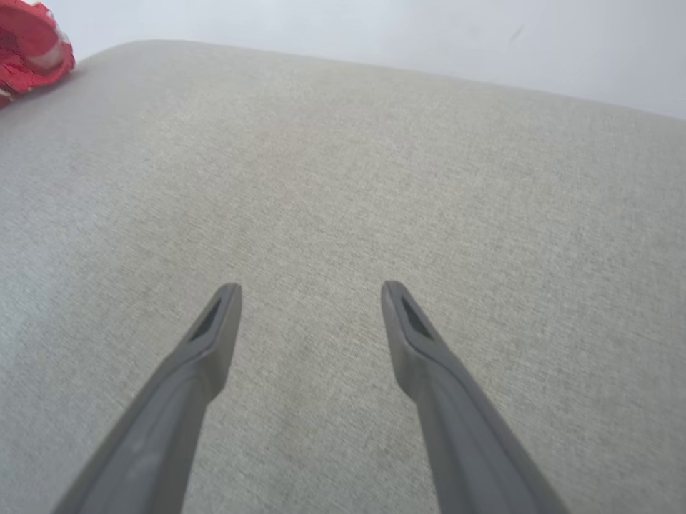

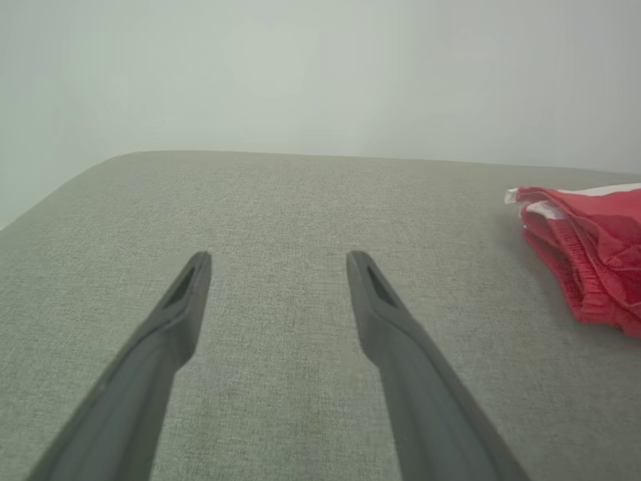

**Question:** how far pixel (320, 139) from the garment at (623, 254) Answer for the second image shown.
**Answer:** 0.510 meters

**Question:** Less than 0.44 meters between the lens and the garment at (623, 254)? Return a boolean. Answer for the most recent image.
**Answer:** true

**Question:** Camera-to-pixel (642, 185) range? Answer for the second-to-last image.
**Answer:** 0.232 meters

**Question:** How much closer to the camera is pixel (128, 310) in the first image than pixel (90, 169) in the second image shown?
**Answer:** 0.247 meters

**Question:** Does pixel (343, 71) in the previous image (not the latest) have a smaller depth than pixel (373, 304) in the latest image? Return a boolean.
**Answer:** false

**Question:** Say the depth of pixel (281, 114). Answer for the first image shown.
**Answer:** 0.308 meters

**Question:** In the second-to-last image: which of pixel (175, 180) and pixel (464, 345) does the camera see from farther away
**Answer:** pixel (175, 180)

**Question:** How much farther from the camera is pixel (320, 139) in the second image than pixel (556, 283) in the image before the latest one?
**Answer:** 0.473 meters

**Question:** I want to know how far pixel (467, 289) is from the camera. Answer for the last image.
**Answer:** 0.263 meters

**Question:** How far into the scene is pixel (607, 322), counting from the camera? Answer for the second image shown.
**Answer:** 0.228 meters

